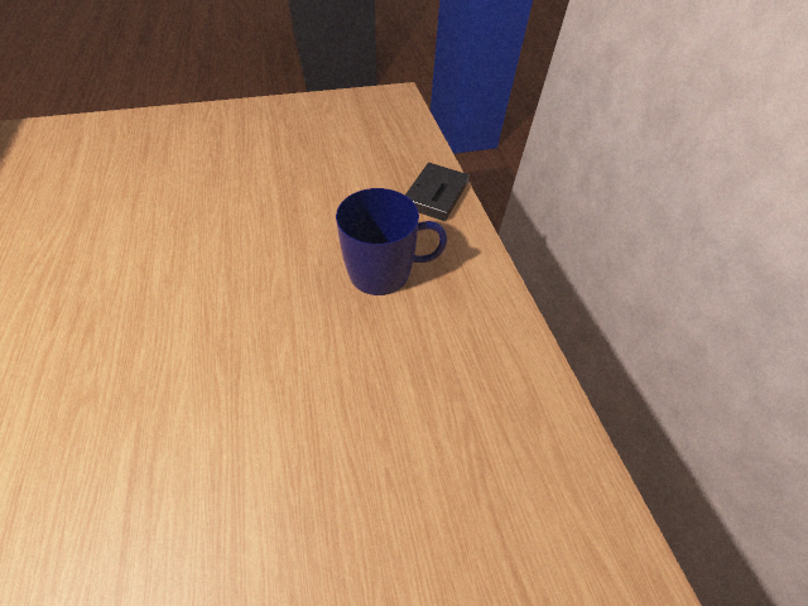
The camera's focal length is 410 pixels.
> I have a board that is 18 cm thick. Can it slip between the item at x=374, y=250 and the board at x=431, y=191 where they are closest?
no
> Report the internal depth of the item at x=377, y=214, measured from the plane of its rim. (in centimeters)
10 cm
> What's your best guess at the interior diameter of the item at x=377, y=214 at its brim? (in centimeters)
10 cm
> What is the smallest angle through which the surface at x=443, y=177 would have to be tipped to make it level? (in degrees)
1 degree
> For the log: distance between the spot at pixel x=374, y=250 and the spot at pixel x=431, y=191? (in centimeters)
23 cm
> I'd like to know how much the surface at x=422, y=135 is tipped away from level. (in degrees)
0 degrees
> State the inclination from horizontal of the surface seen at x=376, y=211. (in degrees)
88 degrees
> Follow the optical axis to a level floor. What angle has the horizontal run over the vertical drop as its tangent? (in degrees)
36 degrees
